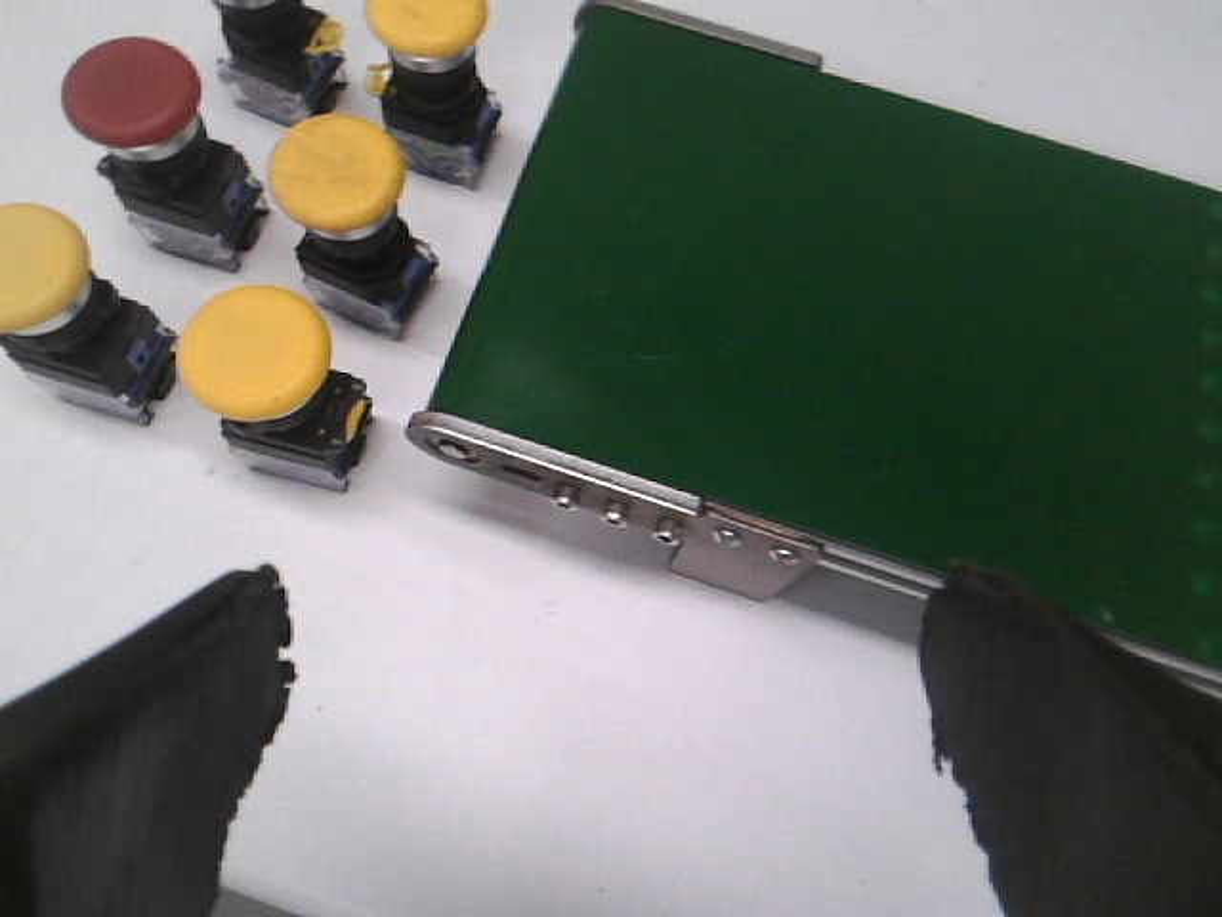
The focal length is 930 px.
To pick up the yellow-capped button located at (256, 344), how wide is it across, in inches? 1.5
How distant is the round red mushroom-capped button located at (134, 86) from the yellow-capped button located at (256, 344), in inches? 3.6
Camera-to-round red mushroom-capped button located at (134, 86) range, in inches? 10.7
